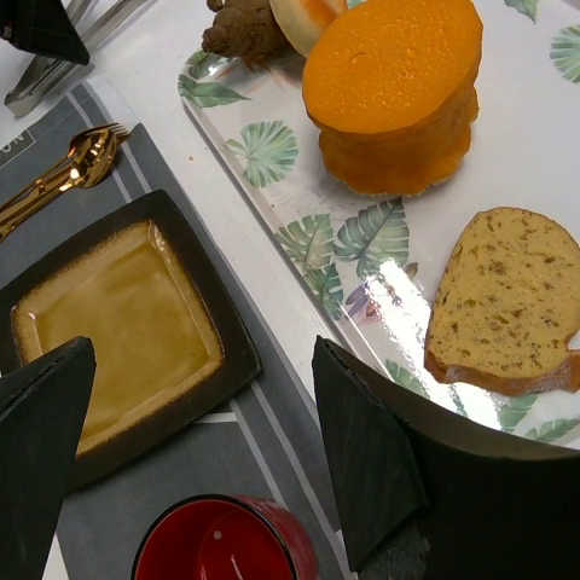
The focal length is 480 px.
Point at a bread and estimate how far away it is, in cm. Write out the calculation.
Position in the image: (510, 301)
Opposite edges: (502, 393), (514, 208)
Apparent size = sqrt((514 - 502)^2 + (393 - 208)^2) = 185 px
Real size: about 11.9 cm
Distance from the camera = focal length * real size / apparent size = 480 * 11.9 / 185 = 30.9 cm
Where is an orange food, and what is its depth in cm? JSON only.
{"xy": [389, 97], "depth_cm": 29.4}
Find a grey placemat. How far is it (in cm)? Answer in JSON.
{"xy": [259, 446], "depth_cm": 32.9}
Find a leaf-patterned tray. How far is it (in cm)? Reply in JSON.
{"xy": [369, 256], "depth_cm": 35.1}
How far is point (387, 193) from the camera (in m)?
0.347
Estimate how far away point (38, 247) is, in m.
0.463
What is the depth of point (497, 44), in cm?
37.9
